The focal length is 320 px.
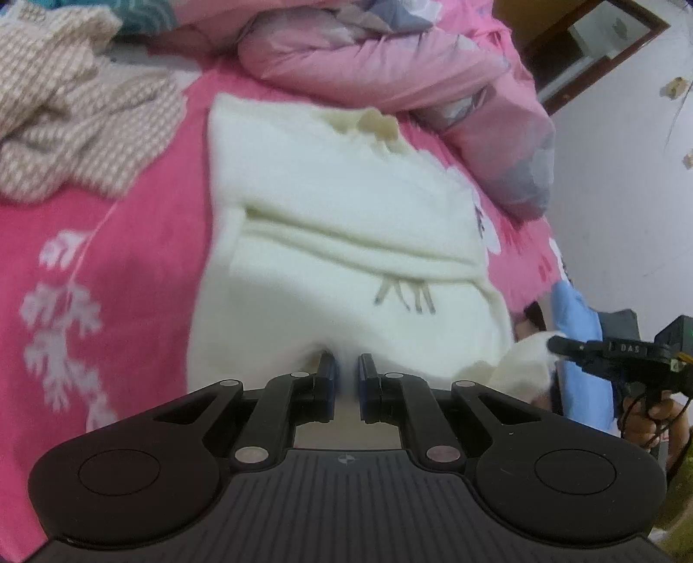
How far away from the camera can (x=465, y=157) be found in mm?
688

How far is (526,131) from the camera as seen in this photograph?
56.2cm

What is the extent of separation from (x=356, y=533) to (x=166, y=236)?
282 millimetres

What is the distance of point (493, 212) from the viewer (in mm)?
689

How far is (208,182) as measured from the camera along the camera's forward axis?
303 mm

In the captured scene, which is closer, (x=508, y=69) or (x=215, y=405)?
(x=215, y=405)

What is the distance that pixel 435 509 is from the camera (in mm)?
49

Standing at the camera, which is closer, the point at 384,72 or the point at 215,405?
the point at 215,405

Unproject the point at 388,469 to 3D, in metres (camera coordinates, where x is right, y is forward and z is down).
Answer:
(0.009, 0.062, 0.039)

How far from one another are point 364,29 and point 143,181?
0.424m

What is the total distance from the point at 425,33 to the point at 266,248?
49.3 centimetres

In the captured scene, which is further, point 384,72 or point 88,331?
point 384,72

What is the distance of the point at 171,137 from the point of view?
297mm

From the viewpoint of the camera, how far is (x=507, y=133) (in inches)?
23.16

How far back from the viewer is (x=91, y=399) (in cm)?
16.7

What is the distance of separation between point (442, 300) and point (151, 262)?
1.120ft

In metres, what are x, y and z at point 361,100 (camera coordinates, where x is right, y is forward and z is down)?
(0.022, 0.482, -0.312)

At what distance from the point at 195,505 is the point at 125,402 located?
19.5 cm

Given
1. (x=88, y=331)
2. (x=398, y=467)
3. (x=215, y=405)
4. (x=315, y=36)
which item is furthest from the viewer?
(x=315, y=36)

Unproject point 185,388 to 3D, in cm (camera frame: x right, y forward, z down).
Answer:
(-12.3, 21.5, 7.8)

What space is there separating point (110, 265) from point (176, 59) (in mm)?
345

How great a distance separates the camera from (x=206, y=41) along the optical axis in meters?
0.349

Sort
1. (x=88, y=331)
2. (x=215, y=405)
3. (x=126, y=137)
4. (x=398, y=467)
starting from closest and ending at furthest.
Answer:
(x=398, y=467) → (x=215, y=405) → (x=88, y=331) → (x=126, y=137)
